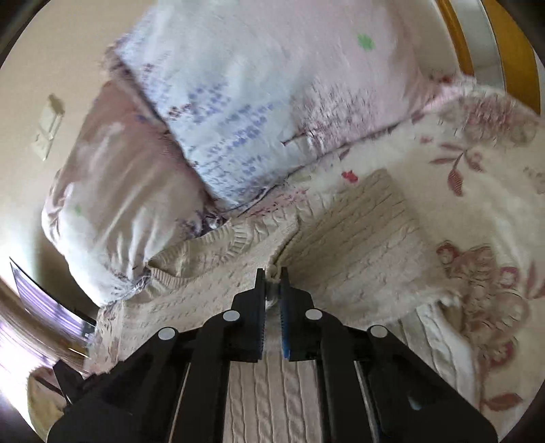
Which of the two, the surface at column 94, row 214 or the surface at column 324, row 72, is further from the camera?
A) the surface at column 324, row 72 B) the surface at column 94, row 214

B

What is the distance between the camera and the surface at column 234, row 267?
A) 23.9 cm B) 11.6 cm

A

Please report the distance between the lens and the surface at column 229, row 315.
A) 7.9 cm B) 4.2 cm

A

